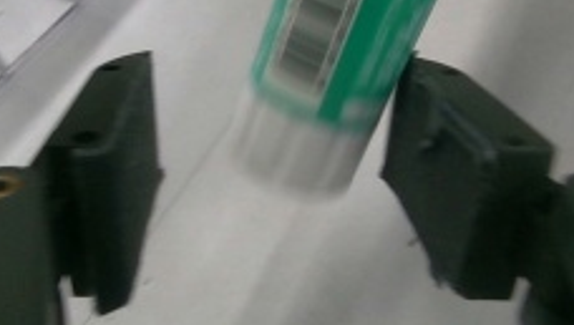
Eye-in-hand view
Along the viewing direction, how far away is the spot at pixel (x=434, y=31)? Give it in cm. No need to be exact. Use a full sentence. Measured from the camera, the spot at pixel (x=434, y=31) is 20 centimeters away.
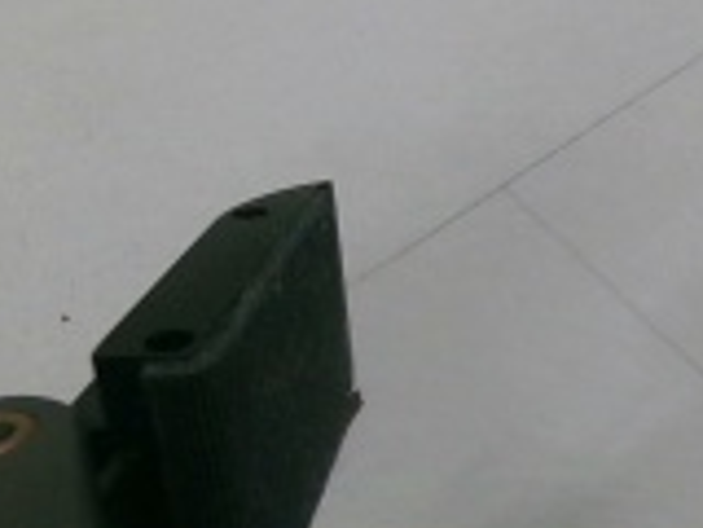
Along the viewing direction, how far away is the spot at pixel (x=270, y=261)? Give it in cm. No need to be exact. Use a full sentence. Measured from the camera, the spot at pixel (x=270, y=261) is 10 centimeters away.
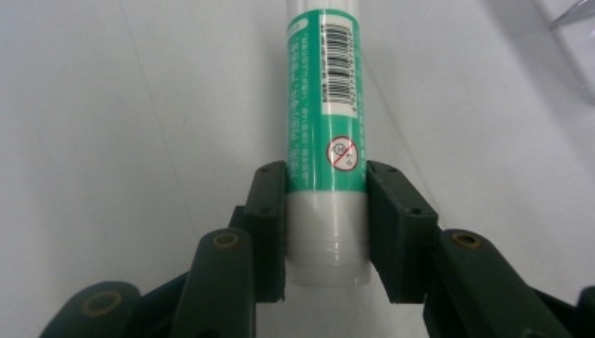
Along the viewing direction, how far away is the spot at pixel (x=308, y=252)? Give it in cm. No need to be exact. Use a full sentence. Measured from the camera, the spot at pixel (x=308, y=252) is 8 centimeters away.
